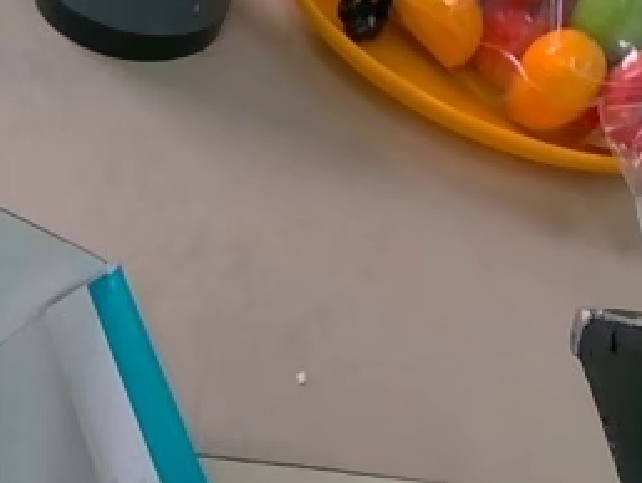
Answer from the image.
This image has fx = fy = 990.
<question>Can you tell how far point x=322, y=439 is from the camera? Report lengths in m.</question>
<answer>0.270 m</answer>
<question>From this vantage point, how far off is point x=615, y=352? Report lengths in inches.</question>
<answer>3.9 in</answer>
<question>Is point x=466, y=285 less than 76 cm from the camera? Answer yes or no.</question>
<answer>yes</answer>
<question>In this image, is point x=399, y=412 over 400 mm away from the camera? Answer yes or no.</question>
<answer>no</answer>
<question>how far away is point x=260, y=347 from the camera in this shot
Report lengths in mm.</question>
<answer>286 mm</answer>
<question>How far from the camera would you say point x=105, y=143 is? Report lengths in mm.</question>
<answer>324 mm</answer>
